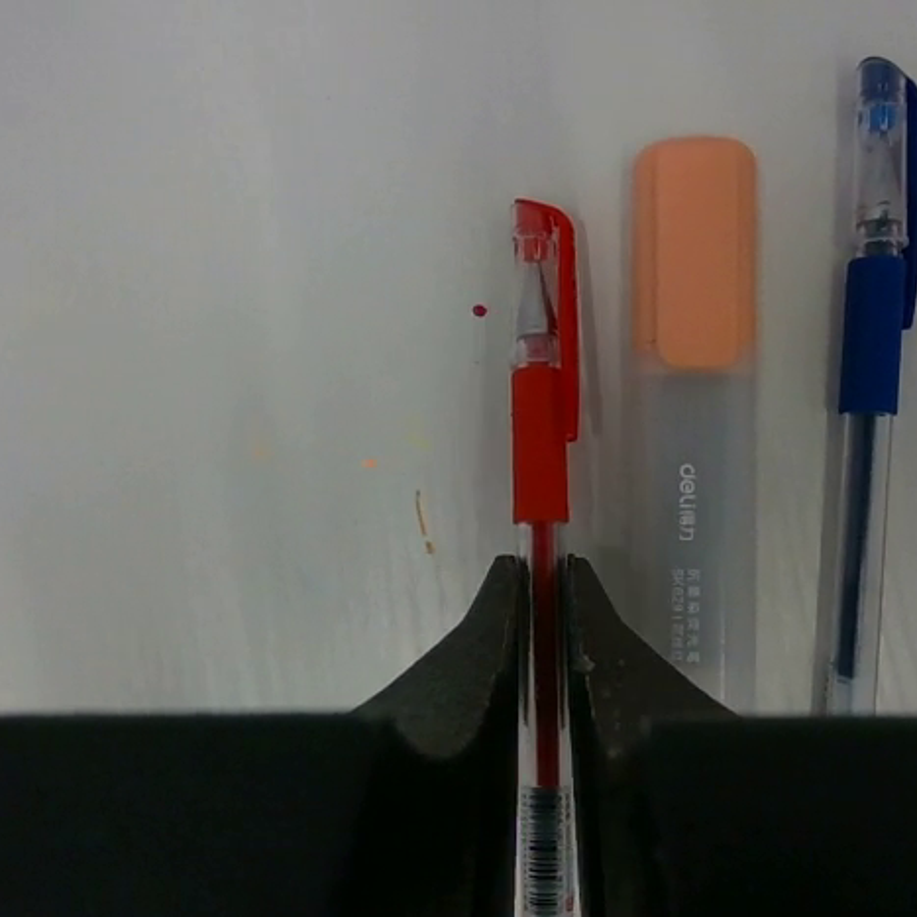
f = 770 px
the orange cap left-right offset from the fingertips	Right: 2.8 cm.
the blue pen at (x=882, y=275) L/R of the jaws	Right.
the orange cap depth along approach from the gripper tips	4.7 cm.
finger-to-red pen at (x=546, y=352) gap	4.4 cm.
the blue pen at (x=882, y=275) range from camera	14.2 cm.
